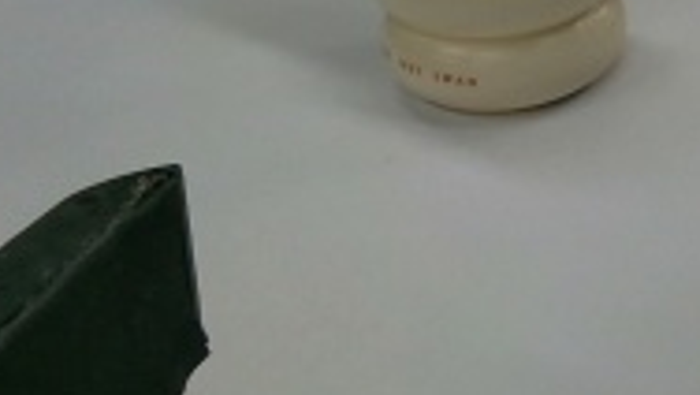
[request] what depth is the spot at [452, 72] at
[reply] 300 mm
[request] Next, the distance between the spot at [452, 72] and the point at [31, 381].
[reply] 246 mm
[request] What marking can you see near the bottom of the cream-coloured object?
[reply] It has small reddish-brown lettering on it.
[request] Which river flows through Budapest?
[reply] The Danube flows through Budapest.
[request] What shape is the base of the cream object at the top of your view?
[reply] Its base is round.
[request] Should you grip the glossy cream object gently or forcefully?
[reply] Gently
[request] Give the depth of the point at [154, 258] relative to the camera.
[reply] 86 mm
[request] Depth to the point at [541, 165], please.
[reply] 283 mm
